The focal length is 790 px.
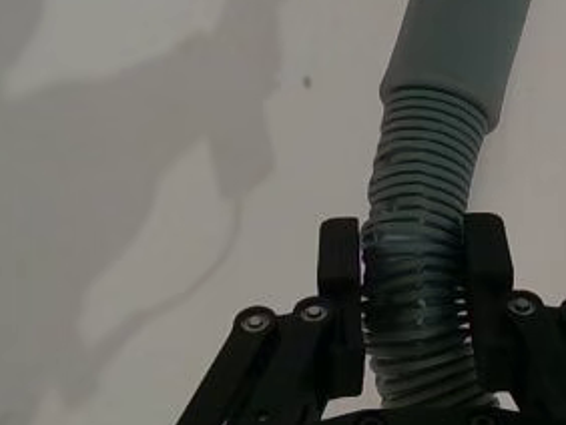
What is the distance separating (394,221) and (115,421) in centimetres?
12.9

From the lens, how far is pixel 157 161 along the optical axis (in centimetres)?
23.5

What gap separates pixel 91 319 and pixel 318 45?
110 mm

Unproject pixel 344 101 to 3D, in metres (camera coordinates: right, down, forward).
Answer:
(0.022, -0.039, 0.271)

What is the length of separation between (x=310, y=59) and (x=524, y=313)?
0.136 metres

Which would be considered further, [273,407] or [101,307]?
[101,307]

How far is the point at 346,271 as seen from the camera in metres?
0.158

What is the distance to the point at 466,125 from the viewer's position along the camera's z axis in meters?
0.162

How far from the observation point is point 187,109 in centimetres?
23.6

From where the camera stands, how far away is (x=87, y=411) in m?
0.242

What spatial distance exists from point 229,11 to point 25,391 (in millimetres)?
122

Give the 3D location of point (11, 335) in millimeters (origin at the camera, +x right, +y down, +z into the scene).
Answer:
(-72, 33, 223)

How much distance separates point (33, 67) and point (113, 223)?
0.161 feet

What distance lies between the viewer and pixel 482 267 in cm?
15.3

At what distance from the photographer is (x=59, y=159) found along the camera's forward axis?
8.61 inches

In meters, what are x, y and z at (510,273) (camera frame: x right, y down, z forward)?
(0.045, 0.012, 0.153)

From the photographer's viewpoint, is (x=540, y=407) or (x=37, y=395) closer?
(x=540, y=407)

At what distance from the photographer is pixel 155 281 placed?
24.5cm

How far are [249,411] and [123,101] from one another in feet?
0.383

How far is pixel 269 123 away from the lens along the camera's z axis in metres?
0.255

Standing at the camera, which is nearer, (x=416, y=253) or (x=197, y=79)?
(x=416, y=253)
